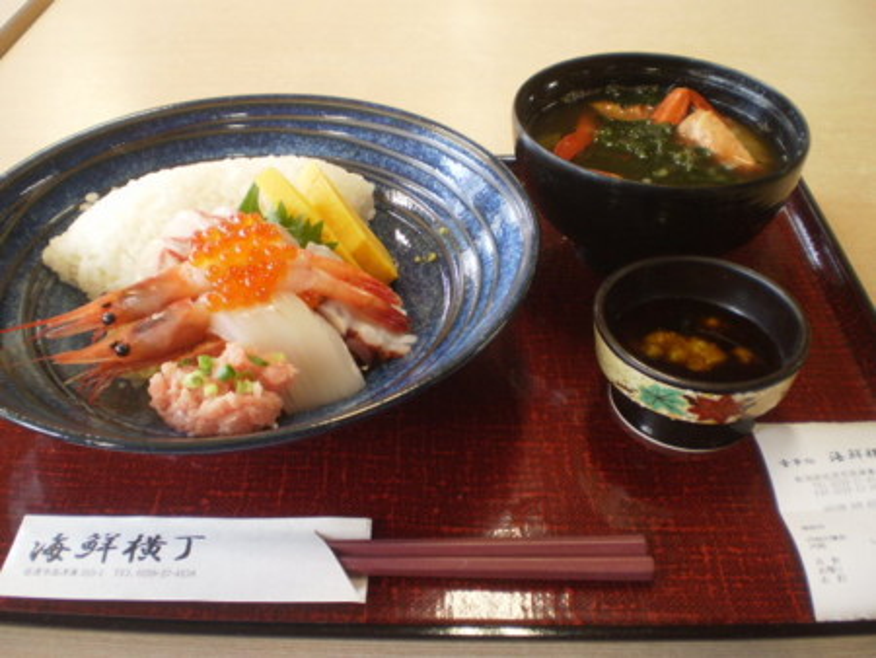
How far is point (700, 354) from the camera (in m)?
0.357
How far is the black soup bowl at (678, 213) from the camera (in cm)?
45.8
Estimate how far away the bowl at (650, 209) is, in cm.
45.8
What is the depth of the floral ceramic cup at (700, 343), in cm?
38.0
